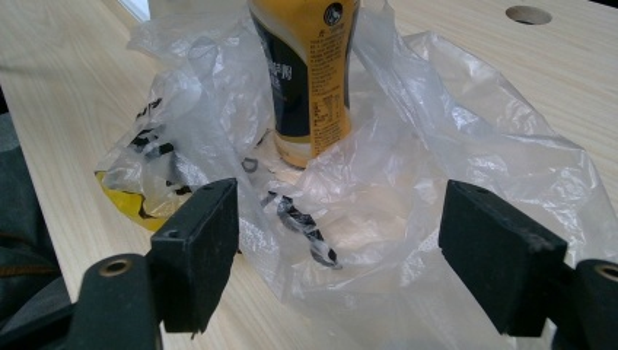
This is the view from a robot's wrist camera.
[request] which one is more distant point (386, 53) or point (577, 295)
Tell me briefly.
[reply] Of the two, point (386, 53) and point (577, 295), the farther is point (386, 53).
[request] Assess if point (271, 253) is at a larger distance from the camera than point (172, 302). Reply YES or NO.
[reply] YES
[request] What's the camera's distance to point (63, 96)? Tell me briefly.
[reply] Point (63, 96) appears at a camera distance of 0.316 metres.
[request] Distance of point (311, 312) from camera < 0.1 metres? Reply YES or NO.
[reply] NO
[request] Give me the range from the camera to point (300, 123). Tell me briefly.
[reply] Point (300, 123) lies at roughly 0.207 metres from the camera.
